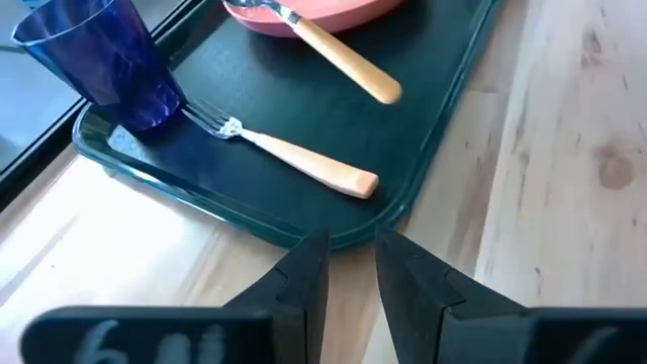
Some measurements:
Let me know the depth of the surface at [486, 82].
It's 10.5 inches away.
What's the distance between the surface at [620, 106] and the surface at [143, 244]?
They're about 14.3 inches apart.
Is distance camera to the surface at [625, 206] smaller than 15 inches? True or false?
true
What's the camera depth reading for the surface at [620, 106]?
Looks like 8.9 inches.
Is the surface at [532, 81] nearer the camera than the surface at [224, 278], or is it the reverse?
The closer one is the surface at [224, 278].
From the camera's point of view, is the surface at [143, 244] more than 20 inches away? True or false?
false
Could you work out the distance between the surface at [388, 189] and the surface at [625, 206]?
Around 5.3 inches, point to point.
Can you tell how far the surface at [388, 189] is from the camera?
Close to 8.9 inches.
